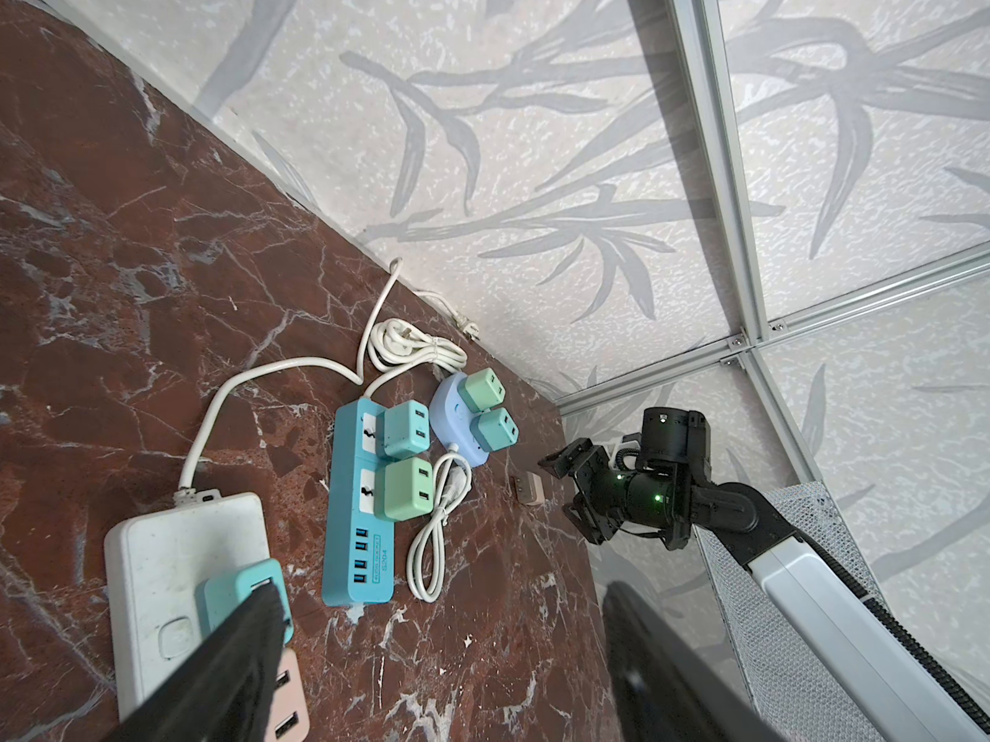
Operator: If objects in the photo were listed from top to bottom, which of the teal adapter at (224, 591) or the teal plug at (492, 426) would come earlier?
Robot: the teal plug
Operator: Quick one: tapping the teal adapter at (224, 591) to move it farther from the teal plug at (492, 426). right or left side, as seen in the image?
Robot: right
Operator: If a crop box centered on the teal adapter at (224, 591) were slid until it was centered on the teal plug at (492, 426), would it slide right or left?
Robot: right
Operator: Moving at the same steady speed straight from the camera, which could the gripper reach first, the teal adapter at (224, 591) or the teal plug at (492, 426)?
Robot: the teal adapter
